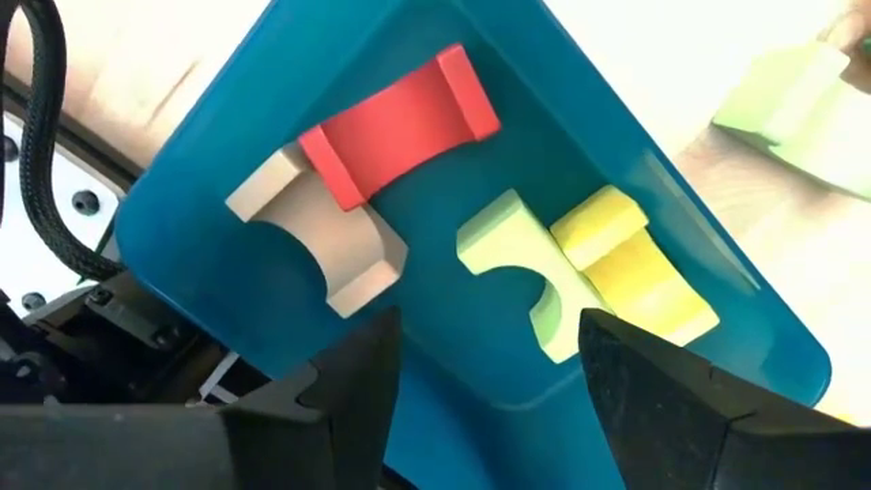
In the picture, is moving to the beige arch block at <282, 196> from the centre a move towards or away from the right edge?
away from
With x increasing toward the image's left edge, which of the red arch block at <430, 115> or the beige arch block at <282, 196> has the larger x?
the beige arch block
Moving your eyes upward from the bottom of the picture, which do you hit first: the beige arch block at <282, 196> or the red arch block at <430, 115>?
the beige arch block
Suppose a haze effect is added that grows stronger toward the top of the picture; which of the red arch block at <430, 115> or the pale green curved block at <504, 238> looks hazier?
the red arch block
